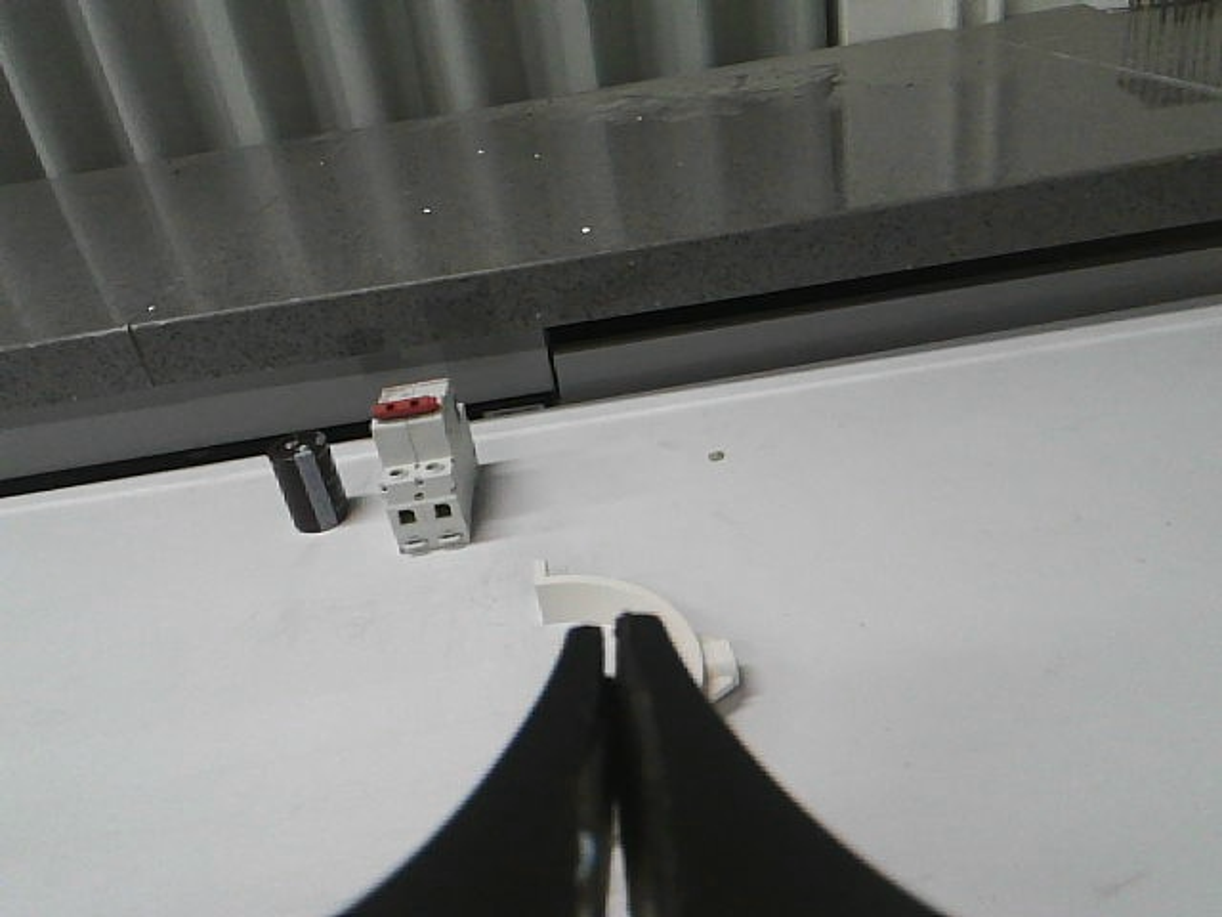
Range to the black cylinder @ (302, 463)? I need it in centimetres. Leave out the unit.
47.6
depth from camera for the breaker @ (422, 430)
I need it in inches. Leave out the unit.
17.7
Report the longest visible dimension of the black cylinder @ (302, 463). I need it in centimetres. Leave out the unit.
5.4
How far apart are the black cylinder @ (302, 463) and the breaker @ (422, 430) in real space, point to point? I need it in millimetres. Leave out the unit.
73
